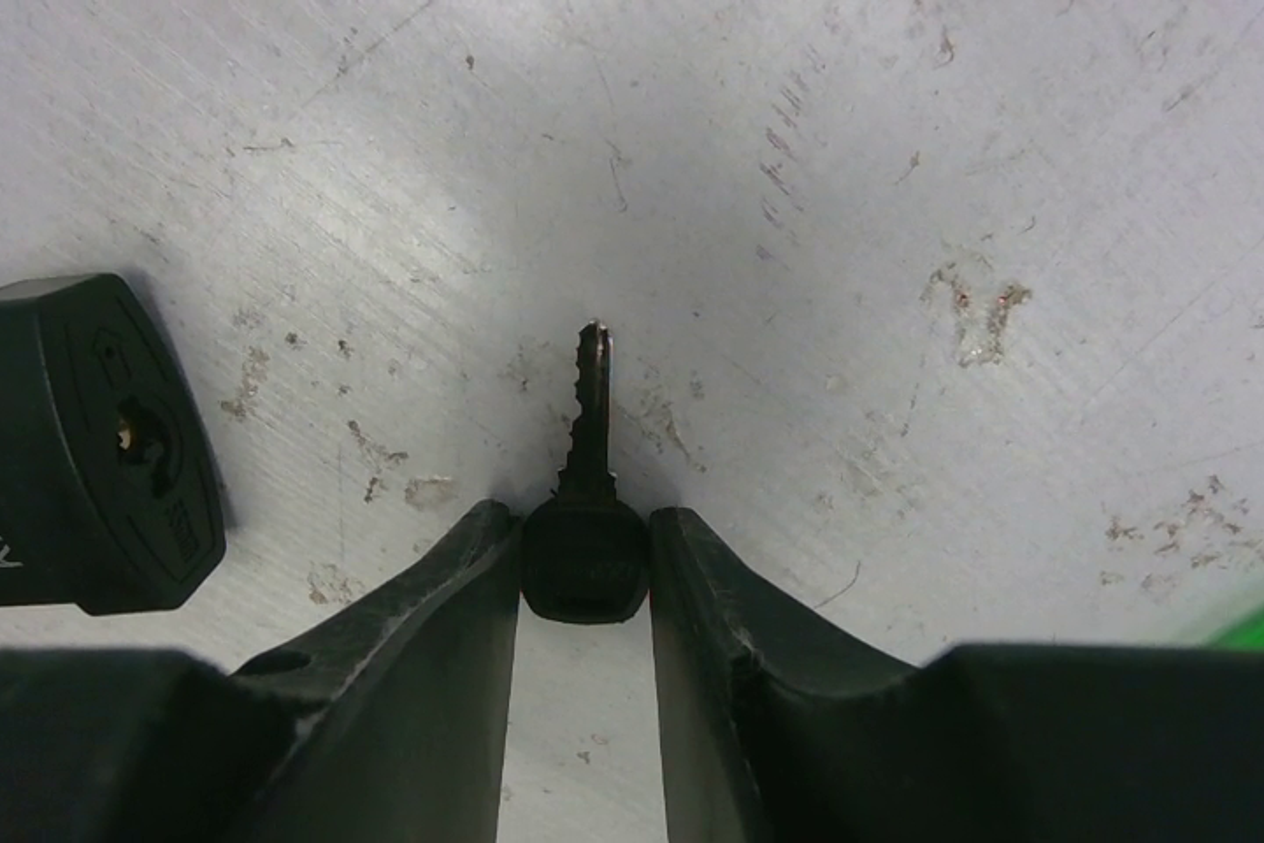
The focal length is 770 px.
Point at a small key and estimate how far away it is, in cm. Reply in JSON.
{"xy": [585, 540], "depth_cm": 14.2}
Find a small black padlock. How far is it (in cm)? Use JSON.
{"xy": [43, 501], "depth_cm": 12.0}
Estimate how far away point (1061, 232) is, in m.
0.12
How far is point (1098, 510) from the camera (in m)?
0.15
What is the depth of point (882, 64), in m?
0.12
